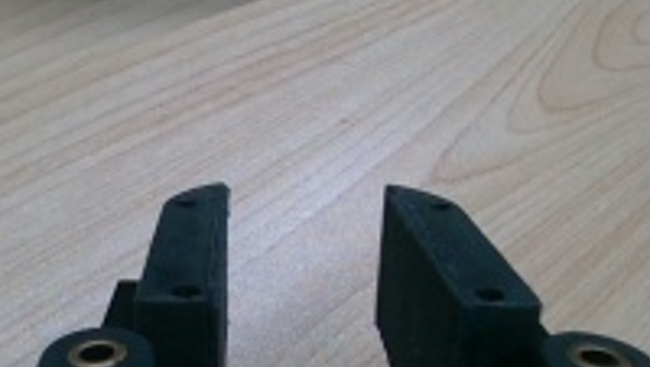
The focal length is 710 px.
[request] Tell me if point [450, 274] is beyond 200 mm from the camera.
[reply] No
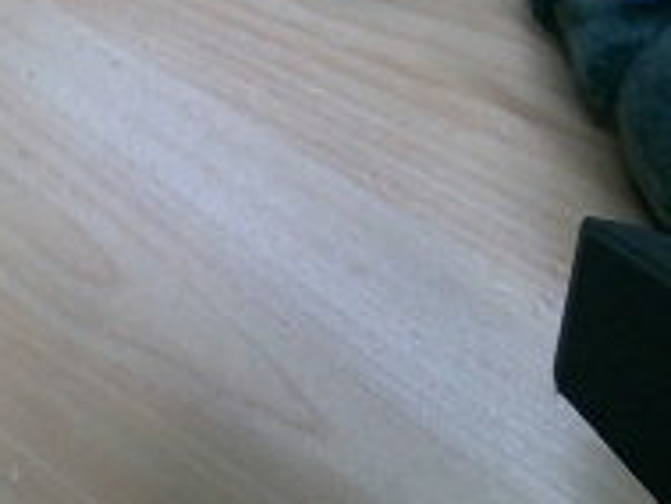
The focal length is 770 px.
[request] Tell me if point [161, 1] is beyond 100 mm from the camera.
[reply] Yes
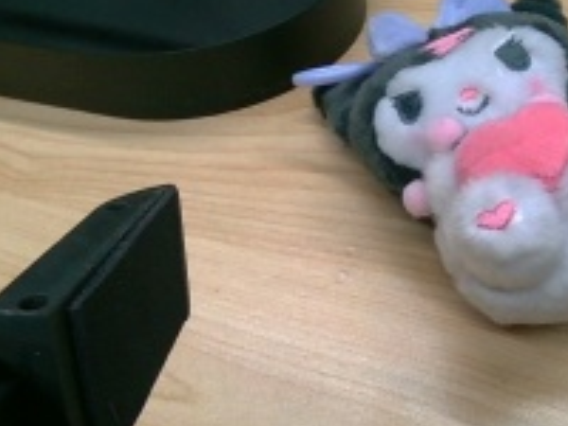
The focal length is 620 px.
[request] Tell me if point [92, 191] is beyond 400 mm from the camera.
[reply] No
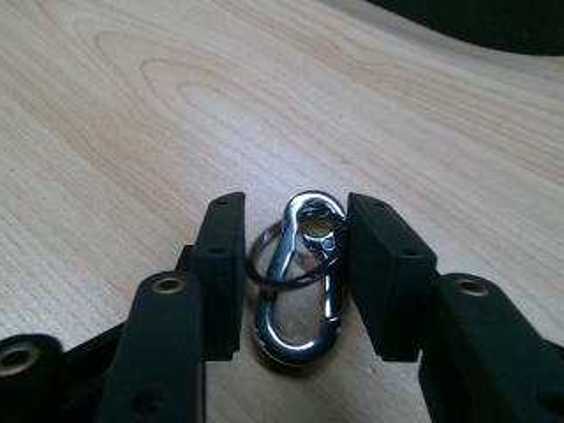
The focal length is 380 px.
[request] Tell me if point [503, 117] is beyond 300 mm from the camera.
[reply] No
